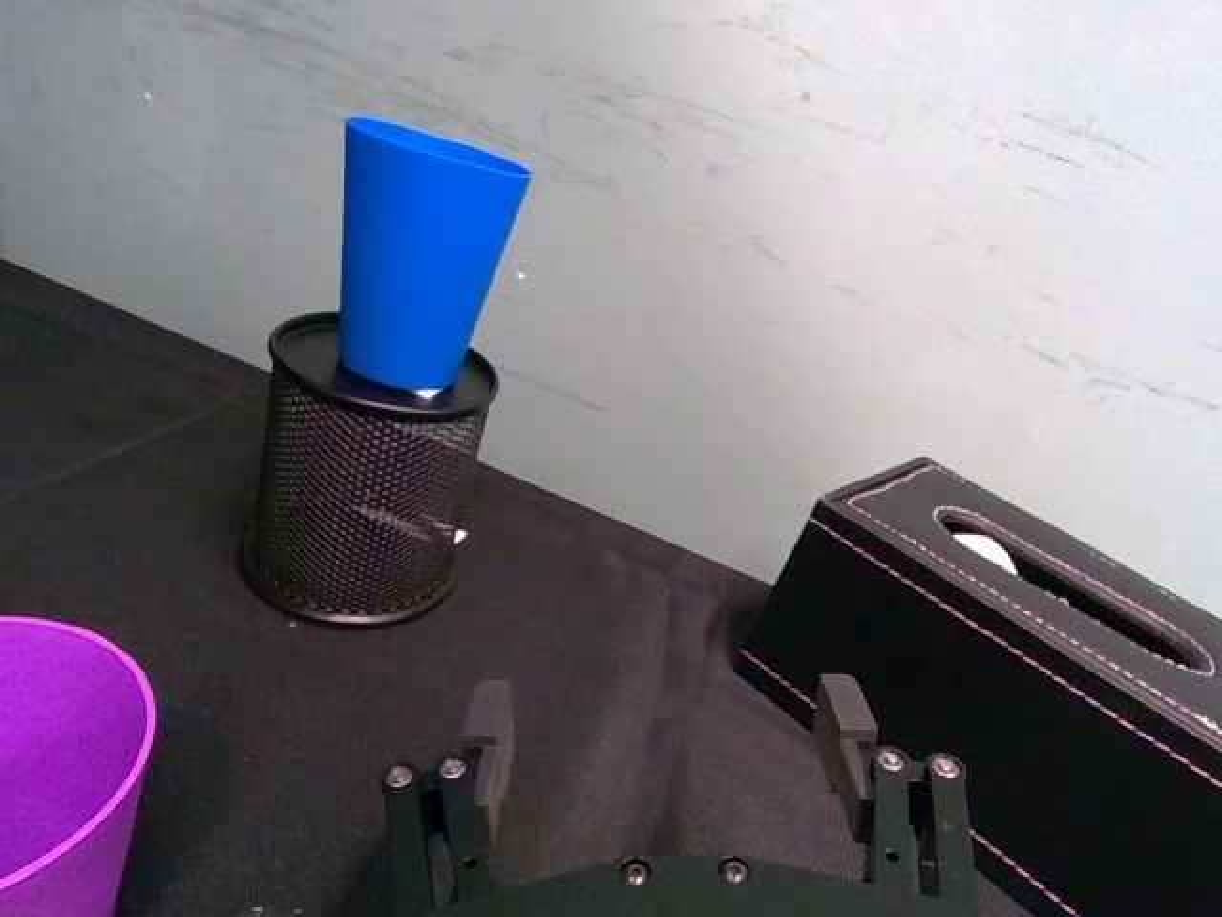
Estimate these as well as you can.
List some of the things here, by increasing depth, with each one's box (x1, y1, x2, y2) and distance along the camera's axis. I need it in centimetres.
blue plastic cup: [340, 118, 531, 392], 23.4 cm
black leather tissue box: [737, 458, 1222, 917], 25.1 cm
black mesh pen holder: [241, 313, 498, 625], 26.2 cm

